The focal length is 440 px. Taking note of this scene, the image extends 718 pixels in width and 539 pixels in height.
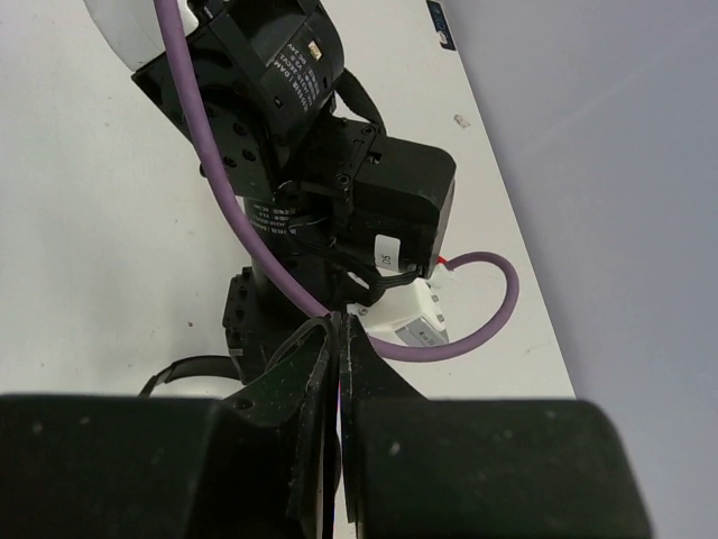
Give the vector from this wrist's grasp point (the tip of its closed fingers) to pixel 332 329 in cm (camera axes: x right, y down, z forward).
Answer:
(-0.1, -0.1, -2.2)

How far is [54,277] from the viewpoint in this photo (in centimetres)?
38.9

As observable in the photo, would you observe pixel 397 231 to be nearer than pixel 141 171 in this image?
Yes

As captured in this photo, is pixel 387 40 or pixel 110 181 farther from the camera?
pixel 387 40

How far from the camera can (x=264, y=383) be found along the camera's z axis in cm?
8.8

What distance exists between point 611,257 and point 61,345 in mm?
636

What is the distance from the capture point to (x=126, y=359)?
39.3 cm

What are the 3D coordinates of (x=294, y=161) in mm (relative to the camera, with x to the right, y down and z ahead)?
(-33, -58, 221)

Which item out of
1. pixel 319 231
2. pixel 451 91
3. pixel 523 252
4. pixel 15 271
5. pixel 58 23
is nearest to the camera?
pixel 319 231

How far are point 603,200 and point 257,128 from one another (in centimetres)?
54.8

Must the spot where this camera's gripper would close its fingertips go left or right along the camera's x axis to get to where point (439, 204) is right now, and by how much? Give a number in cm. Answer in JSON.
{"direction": "right", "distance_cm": 4.4}

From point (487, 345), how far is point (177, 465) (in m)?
0.593

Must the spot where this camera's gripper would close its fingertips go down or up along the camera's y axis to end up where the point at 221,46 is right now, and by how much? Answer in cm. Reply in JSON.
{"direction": "up", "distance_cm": 10.2}

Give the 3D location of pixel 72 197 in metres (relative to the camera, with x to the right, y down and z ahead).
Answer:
(-0.276, -0.076, 0.418)

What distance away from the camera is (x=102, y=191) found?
432mm

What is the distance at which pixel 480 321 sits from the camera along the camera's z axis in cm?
59.7

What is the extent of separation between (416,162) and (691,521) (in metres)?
0.591

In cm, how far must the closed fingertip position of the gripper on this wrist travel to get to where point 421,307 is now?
16.1

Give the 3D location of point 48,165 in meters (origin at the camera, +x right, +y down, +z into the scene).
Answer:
(-0.299, -0.106, 0.418)

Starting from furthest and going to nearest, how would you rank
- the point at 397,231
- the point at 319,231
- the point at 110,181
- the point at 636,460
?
the point at 636,460 > the point at 110,181 > the point at 319,231 > the point at 397,231

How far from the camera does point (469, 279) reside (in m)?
0.613

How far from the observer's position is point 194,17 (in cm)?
15.8

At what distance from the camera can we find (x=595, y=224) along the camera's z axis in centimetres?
60.0

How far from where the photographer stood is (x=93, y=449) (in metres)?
0.031

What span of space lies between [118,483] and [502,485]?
0.026 m

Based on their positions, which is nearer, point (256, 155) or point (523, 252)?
point (256, 155)

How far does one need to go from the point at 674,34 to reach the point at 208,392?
64.3 centimetres
